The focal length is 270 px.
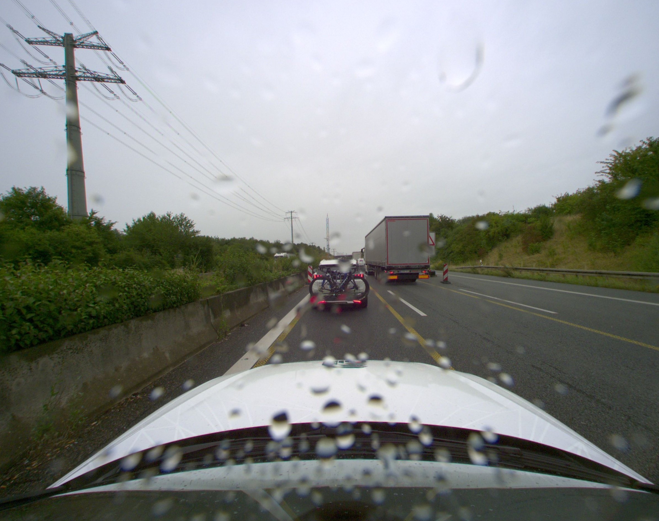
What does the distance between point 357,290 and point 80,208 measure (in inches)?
3794

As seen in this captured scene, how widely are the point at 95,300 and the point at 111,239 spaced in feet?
146

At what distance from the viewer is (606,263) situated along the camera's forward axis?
16942 mm

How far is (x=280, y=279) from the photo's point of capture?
11.4 metres

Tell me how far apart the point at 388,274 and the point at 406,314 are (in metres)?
8.15

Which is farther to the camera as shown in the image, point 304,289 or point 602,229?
point 602,229

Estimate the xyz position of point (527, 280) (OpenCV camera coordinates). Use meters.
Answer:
(12.36, 1.26, 16.21)

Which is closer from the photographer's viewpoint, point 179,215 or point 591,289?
point 591,289

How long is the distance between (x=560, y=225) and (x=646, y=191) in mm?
11718

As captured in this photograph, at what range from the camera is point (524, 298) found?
960cm

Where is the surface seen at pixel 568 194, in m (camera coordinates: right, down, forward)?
(29.78, -8.14, 32.02)

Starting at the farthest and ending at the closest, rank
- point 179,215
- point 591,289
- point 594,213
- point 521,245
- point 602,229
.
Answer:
point 179,215, point 521,245, point 594,213, point 602,229, point 591,289

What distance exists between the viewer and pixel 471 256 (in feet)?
115

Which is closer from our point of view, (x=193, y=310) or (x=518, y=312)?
(x=193, y=310)

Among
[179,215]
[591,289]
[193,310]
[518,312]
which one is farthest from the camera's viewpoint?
[179,215]

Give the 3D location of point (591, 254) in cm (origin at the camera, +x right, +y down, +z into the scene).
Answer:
(1953, -44, 1914)

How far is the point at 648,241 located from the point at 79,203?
347 ft

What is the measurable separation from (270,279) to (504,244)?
33602 mm

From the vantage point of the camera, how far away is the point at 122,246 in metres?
38.1

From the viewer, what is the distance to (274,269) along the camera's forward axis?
1331cm

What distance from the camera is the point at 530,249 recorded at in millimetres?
25677

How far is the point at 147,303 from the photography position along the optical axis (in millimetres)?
3832

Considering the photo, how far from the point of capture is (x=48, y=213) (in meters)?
30.0
